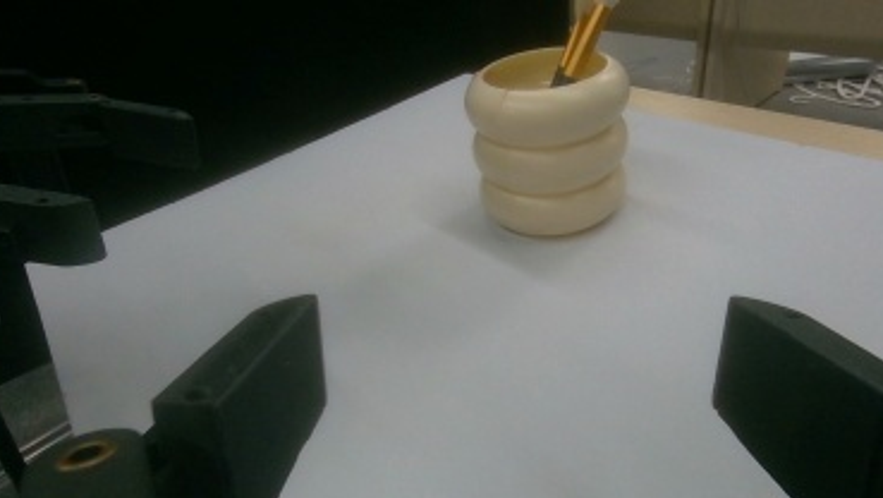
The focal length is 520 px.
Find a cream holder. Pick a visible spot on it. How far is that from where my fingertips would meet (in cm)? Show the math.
Where the fingertips would meet: pixel (511, 317), depth ≈ 11.2 cm
Cream holder: pixel (551, 130), depth ≈ 30.0 cm
Forward = object depth − fingertip depth = 30.0 − 11.2 = 18.8 cm
Right of the fingertips ≈ 3.8 cm
Down from the fingertips ≈ -9.7 cm
Total distance = √(forward² + right² + down²) = √(18.8² + 3.8² + (-9.7)²) = 21.5 cm
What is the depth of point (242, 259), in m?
0.391
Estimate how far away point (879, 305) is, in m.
0.264
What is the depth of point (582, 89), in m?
0.294
